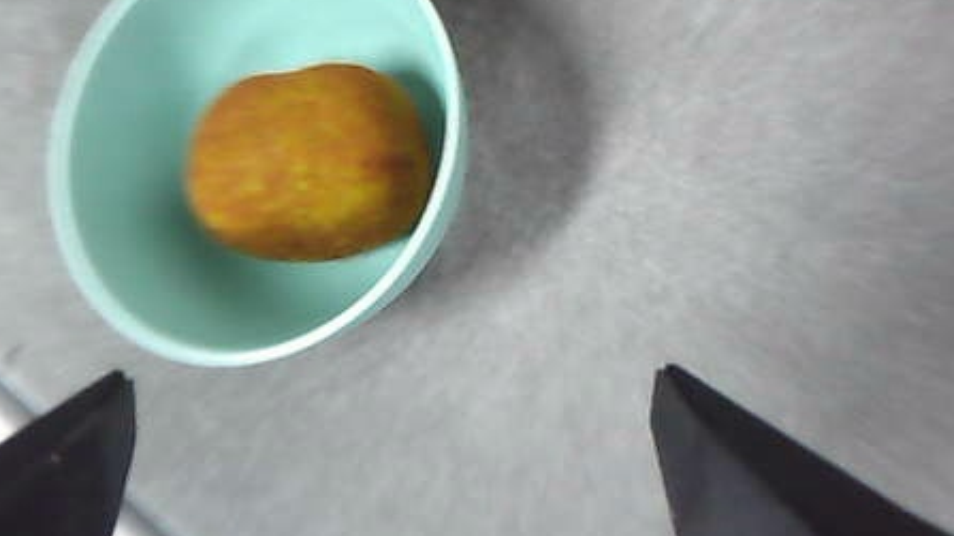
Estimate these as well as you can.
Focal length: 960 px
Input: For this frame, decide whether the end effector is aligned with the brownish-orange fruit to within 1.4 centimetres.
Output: No
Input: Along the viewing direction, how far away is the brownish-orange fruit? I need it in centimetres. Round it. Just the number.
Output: 26
